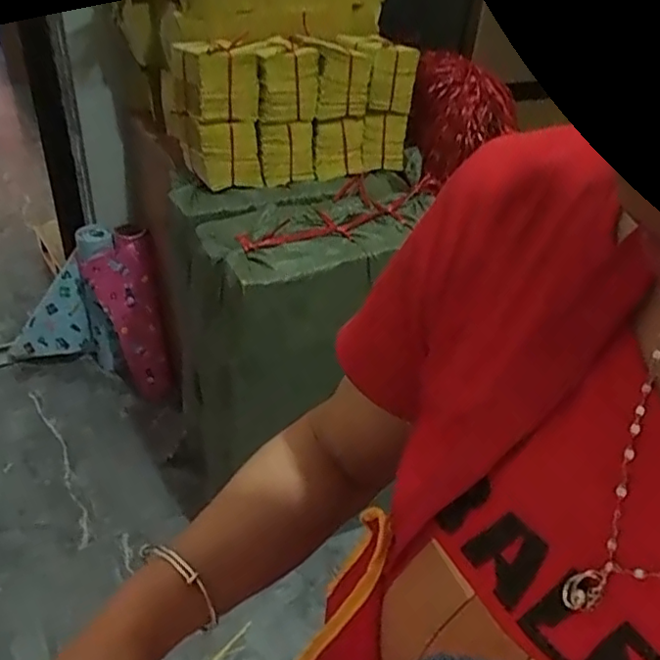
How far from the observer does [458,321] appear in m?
0.251

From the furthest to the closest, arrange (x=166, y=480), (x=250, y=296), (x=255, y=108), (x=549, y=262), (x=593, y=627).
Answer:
(x=166, y=480) > (x=255, y=108) > (x=250, y=296) > (x=549, y=262) > (x=593, y=627)

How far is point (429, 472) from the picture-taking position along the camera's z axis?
0.246 m

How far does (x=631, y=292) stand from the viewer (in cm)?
19.1

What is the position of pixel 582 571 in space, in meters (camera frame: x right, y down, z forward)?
(0.077, 0.074, 0.187)

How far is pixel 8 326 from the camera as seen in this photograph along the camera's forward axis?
220.1cm

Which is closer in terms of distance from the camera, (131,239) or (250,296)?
(250,296)

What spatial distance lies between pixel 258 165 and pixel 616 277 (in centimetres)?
119.4

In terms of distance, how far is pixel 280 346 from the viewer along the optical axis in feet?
3.623

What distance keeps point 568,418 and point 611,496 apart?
0.089ft

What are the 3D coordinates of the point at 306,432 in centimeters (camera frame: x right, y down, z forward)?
(-1.6, 6.8, 40.6)

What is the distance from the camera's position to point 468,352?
245mm

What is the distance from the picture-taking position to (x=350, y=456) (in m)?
0.399

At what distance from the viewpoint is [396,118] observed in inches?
56.51

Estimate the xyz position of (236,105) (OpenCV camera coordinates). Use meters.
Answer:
(-0.188, -0.453, 1.229)

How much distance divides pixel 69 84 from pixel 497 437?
1.974 meters

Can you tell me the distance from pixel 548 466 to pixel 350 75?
1271 mm

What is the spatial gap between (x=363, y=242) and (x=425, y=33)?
76.7cm

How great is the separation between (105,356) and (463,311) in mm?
2067

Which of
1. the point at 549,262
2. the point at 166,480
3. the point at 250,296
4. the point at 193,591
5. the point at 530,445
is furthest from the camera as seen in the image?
the point at 166,480

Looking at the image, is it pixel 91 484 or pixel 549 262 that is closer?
pixel 549 262

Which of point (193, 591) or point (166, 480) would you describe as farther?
point (166, 480)

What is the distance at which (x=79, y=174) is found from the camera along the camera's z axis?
1959 mm
